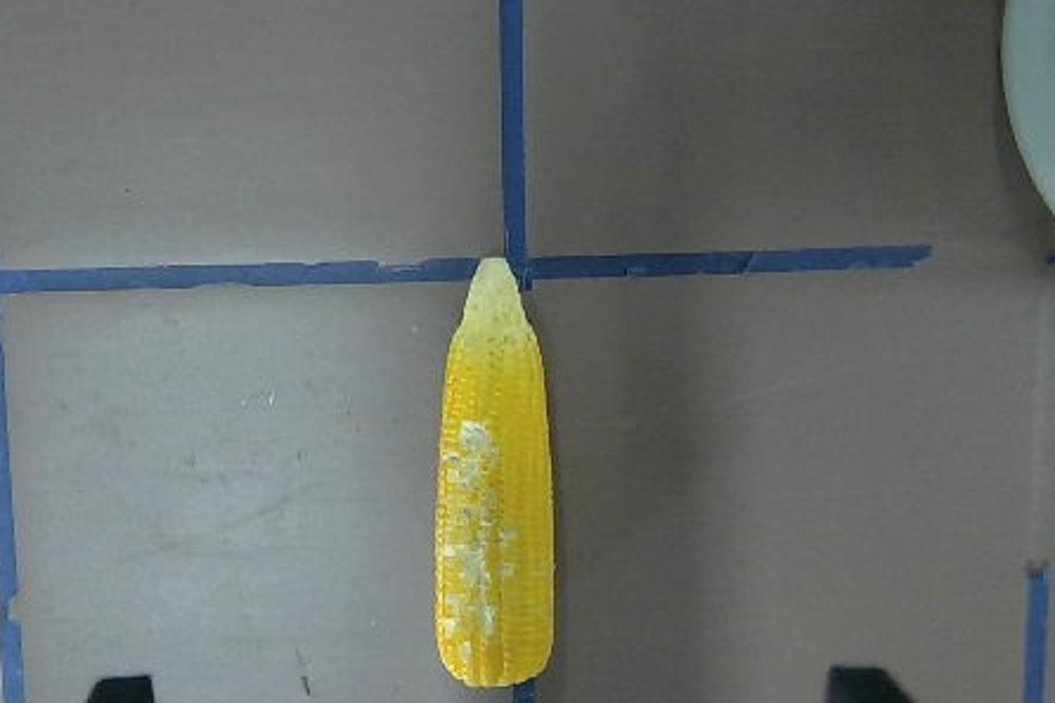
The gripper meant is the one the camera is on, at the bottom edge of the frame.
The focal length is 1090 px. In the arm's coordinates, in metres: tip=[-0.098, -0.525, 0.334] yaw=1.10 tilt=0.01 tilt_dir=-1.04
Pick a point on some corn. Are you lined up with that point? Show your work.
Corn: pixel (493, 609)
Where the gripper would land: (428, 347)
Error right in the image ≈ 0.026 m
Error up in the image ≈ -0.111 m
Image right, in the arm's axes = (cos(yaw), sin(yaw)) = (cos(1.10), sin(1.10)) = (0.454, 0.891)
Image up, in the arm's axes = (-sin(yaw), cos(yaw)) = (-0.891, 0.454)
Move = error right × image right + error up × image up = 0.026 × (0.454, 0.891) + (-0.111) × (-0.891, 0.454) = (0.111, -0.027) m
Goal = tip + move = (-0.098, -0.525) + (0.111, -0.027) = (0.013, -0.552) m
Length of the move = √(0.111² + (-0.027)²) = 0.114 m
Lined up (within 0.02 m)? 0.114 ≥ 0.02, so no
